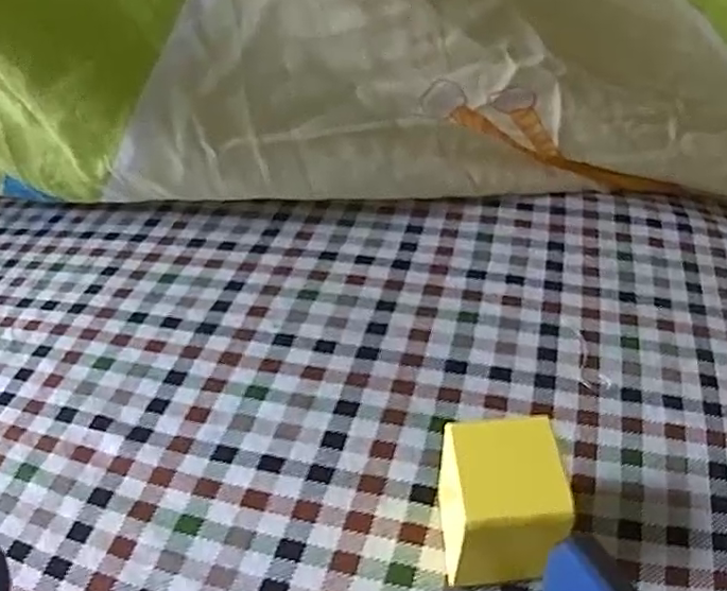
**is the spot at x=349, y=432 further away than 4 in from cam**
Yep

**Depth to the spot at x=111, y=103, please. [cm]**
22.7 cm

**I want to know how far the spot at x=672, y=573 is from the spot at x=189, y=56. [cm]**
23.0 cm

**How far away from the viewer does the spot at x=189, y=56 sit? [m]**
0.227 m

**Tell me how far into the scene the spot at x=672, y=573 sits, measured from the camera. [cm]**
13.9 cm

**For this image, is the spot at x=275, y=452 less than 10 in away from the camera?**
Yep

